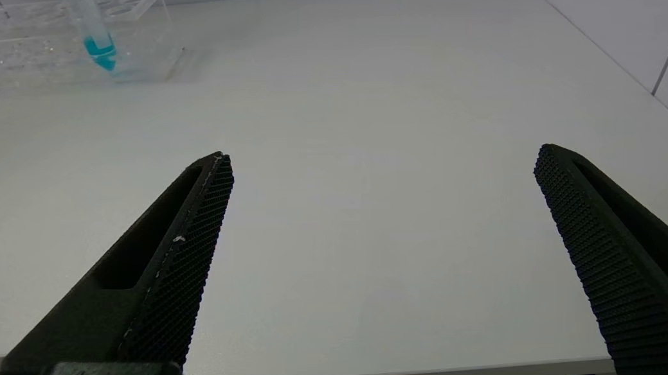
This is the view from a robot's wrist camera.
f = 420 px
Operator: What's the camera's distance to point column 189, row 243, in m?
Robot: 0.093 metres or so.
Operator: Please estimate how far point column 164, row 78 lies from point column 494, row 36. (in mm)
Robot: ~401 millimetres
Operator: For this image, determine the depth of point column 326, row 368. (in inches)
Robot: Depth: 9.3 inches.
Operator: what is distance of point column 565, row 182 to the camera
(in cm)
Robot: 10.4 centimetres from the camera.
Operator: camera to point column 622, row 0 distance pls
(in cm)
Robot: Approximately 40.4 centimetres.
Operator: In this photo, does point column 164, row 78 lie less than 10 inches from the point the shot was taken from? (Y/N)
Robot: N
